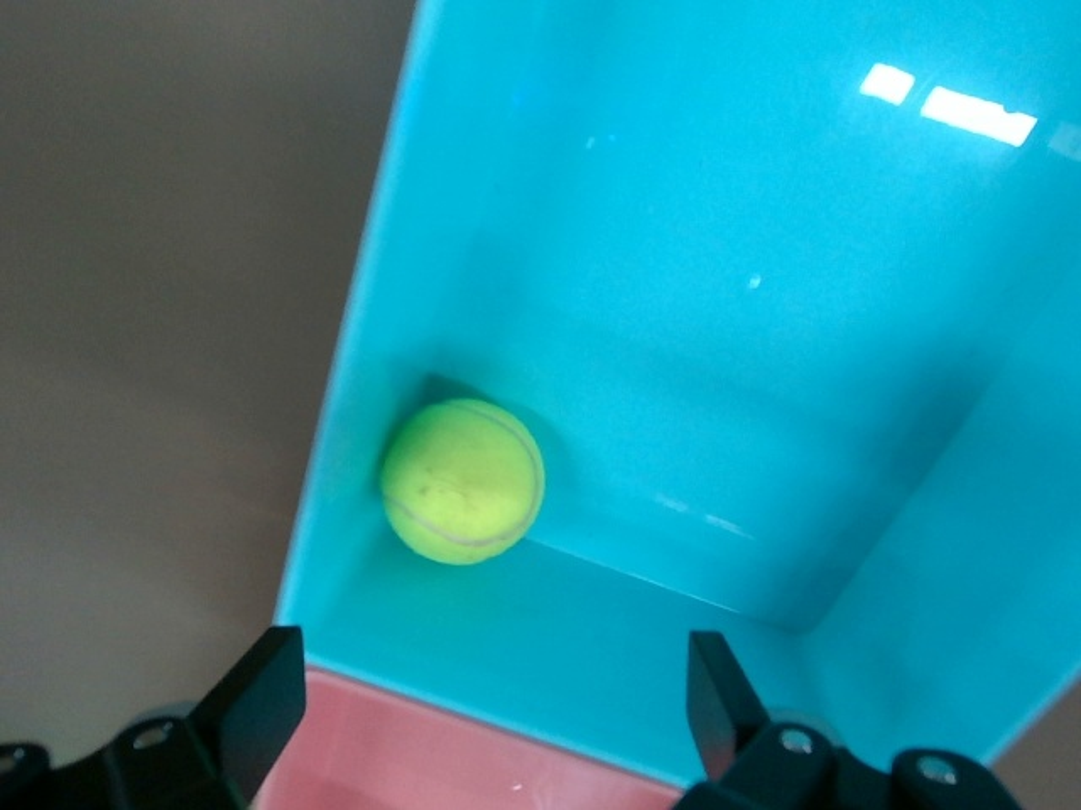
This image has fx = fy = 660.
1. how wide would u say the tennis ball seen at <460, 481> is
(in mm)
60 mm
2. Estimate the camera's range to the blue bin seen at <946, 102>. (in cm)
21.4 cm
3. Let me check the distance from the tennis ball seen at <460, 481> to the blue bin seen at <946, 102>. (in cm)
20.6 cm
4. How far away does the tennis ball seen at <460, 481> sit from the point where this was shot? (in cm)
22.4 cm
